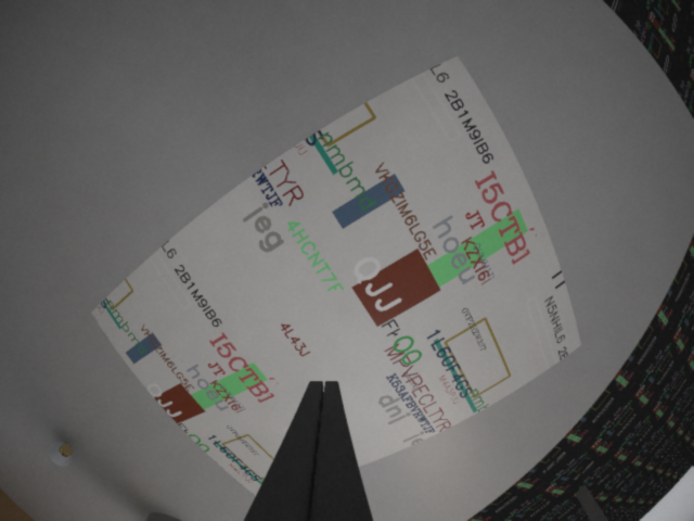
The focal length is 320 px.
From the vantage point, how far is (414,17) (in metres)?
0.139

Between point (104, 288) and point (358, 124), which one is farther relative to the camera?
point (104, 288)

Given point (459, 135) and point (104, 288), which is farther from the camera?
point (104, 288)

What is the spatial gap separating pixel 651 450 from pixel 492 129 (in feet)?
9.275

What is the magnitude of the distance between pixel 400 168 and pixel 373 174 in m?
0.014

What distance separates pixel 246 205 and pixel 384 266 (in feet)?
0.268

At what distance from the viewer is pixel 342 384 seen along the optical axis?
19.2cm

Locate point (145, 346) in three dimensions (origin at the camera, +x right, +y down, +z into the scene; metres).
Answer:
(-0.142, 0.061, 0.190)

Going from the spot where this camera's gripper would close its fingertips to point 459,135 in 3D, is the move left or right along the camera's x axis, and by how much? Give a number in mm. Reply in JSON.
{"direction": "right", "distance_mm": 68}

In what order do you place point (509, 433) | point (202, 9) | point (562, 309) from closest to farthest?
point (202, 9) < point (562, 309) < point (509, 433)

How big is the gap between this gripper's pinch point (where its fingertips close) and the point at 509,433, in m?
0.186

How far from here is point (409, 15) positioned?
13.9 cm

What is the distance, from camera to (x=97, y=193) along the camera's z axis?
0.164m

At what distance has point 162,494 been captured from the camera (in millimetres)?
238

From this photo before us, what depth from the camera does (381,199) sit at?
16.4cm

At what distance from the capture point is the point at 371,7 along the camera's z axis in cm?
13.8

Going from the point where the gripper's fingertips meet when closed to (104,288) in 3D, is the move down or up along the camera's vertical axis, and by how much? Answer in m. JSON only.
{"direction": "up", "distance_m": 0.029}

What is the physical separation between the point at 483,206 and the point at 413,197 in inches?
1.58

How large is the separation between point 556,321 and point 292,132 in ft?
0.662

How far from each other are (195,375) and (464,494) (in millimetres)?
252

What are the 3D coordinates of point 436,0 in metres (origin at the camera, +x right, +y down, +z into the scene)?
(0.051, -0.148, 0.135)

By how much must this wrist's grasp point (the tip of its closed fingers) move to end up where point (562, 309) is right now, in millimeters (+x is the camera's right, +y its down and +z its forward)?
(151, -16, 65)

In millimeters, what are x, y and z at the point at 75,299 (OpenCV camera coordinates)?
(-209, 30, 183)

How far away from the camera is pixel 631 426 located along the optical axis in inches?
46.41

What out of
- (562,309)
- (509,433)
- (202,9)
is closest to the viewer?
(202,9)

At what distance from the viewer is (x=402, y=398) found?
194 millimetres
